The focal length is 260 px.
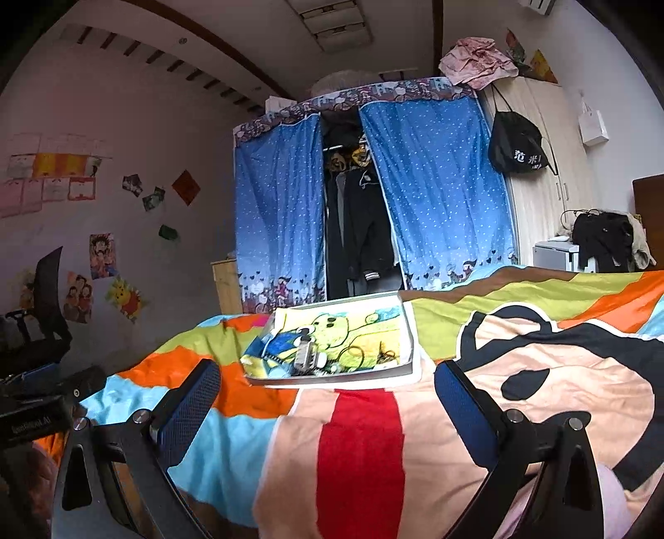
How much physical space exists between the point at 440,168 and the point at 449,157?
0.264 ft

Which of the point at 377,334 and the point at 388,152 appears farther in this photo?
the point at 388,152

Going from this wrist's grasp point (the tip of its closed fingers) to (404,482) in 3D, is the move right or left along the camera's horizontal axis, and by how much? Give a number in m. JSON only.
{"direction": "right", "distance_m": 0.086}

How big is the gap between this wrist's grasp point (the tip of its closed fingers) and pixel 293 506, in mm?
224

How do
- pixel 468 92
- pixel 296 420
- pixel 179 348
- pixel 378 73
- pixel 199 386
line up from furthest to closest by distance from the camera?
1. pixel 378 73
2. pixel 468 92
3. pixel 179 348
4. pixel 296 420
5. pixel 199 386

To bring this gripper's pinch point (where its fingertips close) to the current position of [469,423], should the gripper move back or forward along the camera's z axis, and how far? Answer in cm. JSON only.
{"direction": "back", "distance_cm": 5.9}

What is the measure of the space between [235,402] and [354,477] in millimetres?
285

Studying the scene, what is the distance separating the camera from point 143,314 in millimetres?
1850

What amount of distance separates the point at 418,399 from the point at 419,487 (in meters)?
0.186

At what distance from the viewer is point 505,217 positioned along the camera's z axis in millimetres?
1033

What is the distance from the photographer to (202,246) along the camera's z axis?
2.585 meters

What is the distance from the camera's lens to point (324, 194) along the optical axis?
1348mm

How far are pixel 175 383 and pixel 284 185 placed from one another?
1.226 metres

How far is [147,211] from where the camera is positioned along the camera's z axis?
1.907 m

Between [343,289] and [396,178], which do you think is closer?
[396,178]

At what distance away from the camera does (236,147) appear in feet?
4.833

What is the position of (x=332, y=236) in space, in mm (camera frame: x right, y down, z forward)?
(26, -290, 1390)

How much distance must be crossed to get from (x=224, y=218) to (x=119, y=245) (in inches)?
57.96

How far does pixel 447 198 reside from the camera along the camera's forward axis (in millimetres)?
1152

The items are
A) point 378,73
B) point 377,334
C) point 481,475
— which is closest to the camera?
point 481,475

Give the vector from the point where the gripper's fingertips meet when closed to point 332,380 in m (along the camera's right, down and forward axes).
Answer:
(0.008, 0.140, 0.343)

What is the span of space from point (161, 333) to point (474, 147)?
2.777 m

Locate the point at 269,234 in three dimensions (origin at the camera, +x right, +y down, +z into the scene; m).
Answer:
(-0.356, -0.337, 1.509)

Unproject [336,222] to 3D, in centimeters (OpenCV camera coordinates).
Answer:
(5.1, -37.0, 137.6)

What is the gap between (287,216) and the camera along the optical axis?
55.89 inches

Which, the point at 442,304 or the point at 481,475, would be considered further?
the point at 442,304

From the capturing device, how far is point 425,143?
112.7 centimetres
